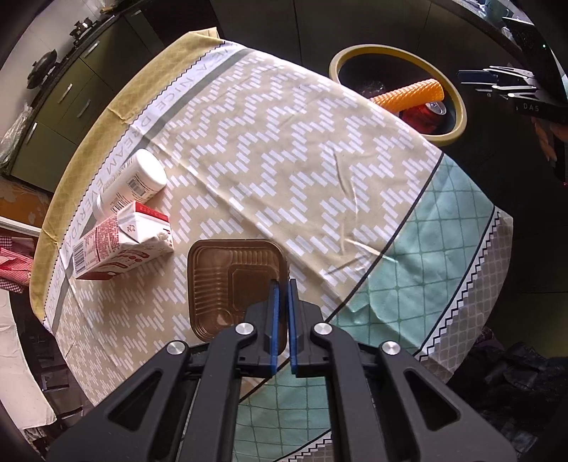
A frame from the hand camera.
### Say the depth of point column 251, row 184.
183 mm

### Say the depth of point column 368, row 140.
177 mm

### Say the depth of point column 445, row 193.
158 mm

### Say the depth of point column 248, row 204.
180 mm

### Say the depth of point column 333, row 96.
190 mm

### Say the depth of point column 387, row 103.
249 mm

